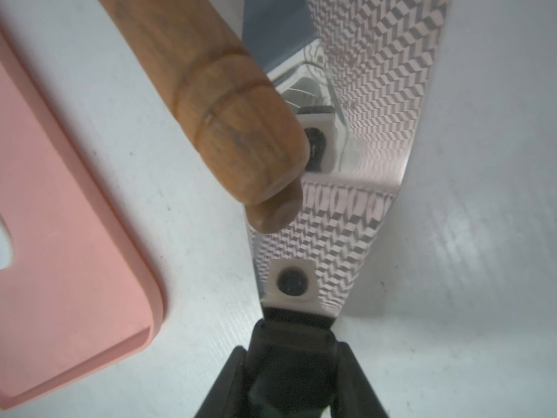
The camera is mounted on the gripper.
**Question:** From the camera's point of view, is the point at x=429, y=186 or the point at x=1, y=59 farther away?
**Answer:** point at x=1, y=59

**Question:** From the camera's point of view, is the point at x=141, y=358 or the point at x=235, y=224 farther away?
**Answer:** point at x=141, y=358

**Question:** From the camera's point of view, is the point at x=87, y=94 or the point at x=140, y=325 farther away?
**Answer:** point at x=140, y=325

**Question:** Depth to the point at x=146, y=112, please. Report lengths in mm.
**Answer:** 107

